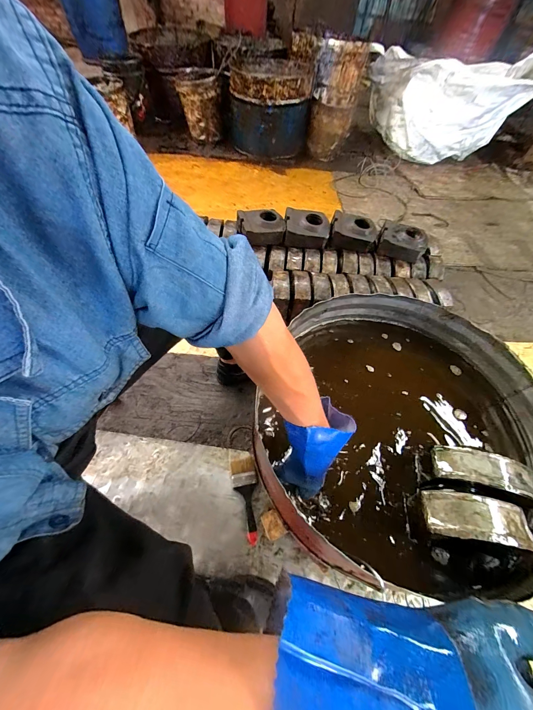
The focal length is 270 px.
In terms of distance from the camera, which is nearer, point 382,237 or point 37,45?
point 37,45

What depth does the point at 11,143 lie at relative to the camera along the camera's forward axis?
0.456 feet

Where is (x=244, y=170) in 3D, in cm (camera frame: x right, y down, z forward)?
(-16.0, -132.8, 192.8)

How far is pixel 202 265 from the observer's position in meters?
0.241

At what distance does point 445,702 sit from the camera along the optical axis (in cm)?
14.4

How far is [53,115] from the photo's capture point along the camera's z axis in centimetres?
14.4

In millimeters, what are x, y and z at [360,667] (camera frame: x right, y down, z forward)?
(51, 170, 145)

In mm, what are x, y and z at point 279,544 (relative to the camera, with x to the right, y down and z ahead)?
(34, 484, 683)

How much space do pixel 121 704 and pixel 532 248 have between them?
245.0 cm

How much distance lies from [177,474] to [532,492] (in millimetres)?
772

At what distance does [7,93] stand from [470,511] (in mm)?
637

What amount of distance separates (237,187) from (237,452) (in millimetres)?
1808

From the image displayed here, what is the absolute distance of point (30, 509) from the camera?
0.976 feet

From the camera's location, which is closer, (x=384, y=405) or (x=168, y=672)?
(x=168, y=672)

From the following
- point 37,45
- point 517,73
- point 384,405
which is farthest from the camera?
point 517,73

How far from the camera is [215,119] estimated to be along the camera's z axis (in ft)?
6.695

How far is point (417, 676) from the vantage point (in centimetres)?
14.8

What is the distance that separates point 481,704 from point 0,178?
1.272 ft

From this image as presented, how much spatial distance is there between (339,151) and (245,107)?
75.2cm

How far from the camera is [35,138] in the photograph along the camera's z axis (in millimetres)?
143

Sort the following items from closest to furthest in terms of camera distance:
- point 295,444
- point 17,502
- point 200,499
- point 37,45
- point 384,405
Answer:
point 37,45
point 17,502
point 295,444
point 384,405
point 200,499

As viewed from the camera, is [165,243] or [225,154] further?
[225,154]

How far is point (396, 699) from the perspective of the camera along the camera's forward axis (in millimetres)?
145
